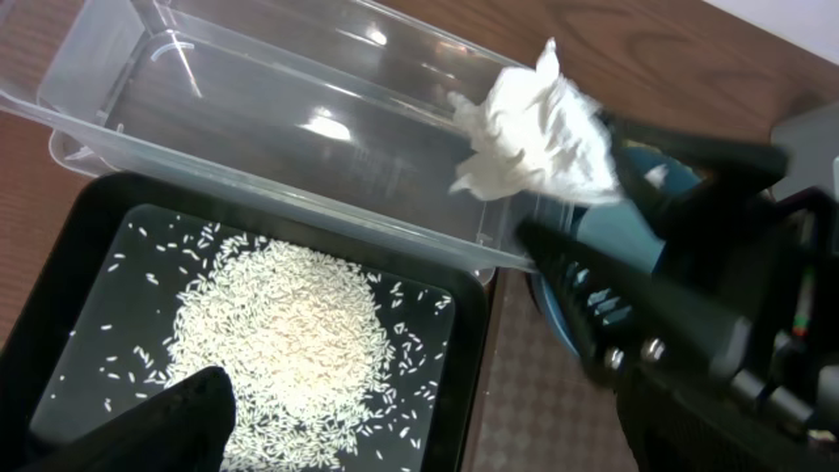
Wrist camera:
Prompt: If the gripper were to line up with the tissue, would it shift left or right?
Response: right

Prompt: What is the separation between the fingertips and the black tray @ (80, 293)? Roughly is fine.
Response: 28 cm

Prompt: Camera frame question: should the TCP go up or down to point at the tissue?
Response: up

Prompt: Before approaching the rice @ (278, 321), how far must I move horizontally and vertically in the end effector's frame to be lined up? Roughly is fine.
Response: 10 cm left, then 11 cm down

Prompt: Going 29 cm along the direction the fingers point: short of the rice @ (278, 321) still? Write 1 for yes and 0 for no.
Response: 0

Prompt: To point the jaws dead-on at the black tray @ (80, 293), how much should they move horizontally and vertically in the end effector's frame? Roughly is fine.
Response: 22 cm left, then 8 cm down

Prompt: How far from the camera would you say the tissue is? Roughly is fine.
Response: 20 cm

